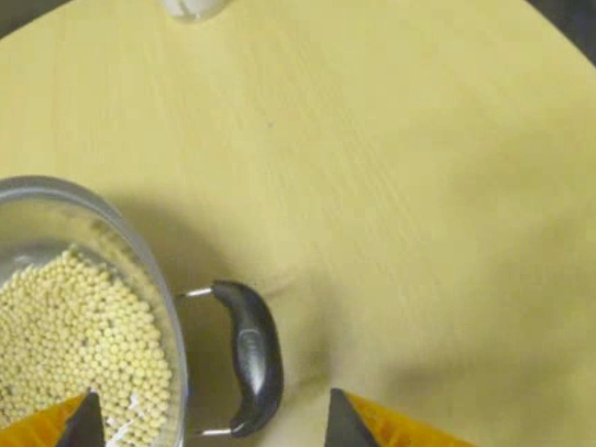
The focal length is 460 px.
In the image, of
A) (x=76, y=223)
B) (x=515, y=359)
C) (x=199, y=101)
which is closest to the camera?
(x=515, y=359)

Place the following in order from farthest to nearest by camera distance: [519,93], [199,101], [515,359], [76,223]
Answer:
[199,101], [519,93], [76,223], [515,359]

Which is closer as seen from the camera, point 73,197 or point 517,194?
point 73,197

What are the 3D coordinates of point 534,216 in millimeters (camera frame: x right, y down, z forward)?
(154, -4, 259)

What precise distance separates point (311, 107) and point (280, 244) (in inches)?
4.74

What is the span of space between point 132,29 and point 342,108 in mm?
256

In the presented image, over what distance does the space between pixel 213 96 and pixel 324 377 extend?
0.25 m

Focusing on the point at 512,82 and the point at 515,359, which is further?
the point at 512,82

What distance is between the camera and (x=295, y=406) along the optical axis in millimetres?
237

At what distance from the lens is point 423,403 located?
226mm

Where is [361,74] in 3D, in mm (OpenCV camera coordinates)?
(53, -129, 324)

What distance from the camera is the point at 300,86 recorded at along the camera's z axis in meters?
0.33

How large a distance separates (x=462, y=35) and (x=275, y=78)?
166mm

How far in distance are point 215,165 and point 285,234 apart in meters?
0.08

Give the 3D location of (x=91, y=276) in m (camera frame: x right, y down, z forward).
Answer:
(-0.144, 0.043, 0.287)

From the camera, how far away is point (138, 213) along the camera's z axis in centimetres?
30.4

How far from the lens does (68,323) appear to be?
0.904 ft

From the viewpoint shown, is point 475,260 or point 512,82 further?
point 512,82

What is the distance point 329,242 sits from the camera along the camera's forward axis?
27.4 centimetres

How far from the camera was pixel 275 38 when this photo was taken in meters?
0.35

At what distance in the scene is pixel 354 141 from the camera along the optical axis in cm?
30.1

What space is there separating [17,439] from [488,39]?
410 millimetres

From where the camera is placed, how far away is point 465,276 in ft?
0.83
